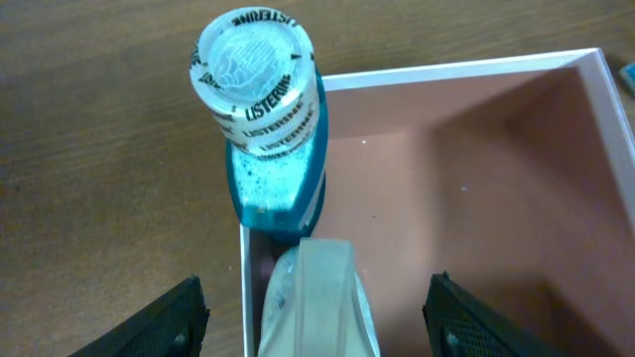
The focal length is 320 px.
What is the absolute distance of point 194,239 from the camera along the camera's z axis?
24.3 centimetres

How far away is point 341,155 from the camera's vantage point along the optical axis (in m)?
0.26

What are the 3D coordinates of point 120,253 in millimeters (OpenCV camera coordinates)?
(-151, 56, 243)

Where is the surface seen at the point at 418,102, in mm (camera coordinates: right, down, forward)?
(65, -50, 209)

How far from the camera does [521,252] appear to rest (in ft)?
0.76

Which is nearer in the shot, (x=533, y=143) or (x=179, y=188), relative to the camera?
(x=533, y=143)

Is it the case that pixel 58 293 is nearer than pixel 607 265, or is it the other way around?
pixel 607 265

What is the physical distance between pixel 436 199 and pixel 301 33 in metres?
0.20

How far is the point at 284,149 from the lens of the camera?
10.0cm

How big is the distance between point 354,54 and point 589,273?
228 mm

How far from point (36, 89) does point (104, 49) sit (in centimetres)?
6.9

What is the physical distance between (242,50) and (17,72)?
0.34 metres

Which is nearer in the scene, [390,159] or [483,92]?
[483,92]

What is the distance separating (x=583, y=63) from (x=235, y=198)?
192mm

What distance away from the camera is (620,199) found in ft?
0.53

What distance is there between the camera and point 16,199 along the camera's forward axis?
25.8cm

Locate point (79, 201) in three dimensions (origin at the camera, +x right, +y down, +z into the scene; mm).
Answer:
(-191, 18, 255)

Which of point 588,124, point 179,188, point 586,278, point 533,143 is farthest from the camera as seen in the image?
point 179,188

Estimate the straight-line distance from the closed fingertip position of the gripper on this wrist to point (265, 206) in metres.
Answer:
0.03

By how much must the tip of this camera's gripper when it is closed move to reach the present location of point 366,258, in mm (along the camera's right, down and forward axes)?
(36, 24, 141)

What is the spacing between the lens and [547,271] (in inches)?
8.89

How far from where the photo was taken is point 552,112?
7.67 inches

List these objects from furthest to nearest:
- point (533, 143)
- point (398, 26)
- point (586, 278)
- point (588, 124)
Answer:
point (398, 26) > point (533, 143) > point (586, 278) > point (588, 124)

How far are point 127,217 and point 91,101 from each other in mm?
112

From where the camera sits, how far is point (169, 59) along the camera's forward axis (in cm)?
28.4

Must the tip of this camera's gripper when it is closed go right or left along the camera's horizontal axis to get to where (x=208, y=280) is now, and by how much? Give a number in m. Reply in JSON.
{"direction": "left", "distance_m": 0.080}

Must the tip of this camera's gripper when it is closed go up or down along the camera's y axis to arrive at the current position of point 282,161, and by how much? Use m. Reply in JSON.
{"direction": "up", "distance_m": 0.040}
